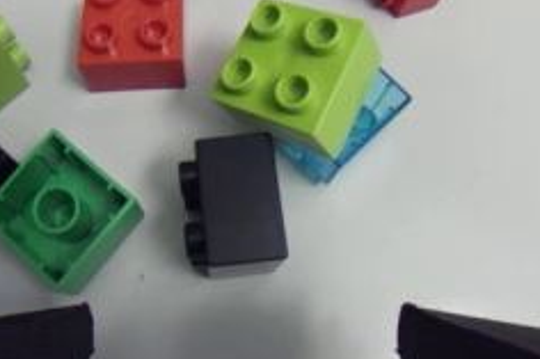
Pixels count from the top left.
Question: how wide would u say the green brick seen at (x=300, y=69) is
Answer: 3.4 centimeters

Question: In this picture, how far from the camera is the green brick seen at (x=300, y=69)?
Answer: 12.2 centimeters

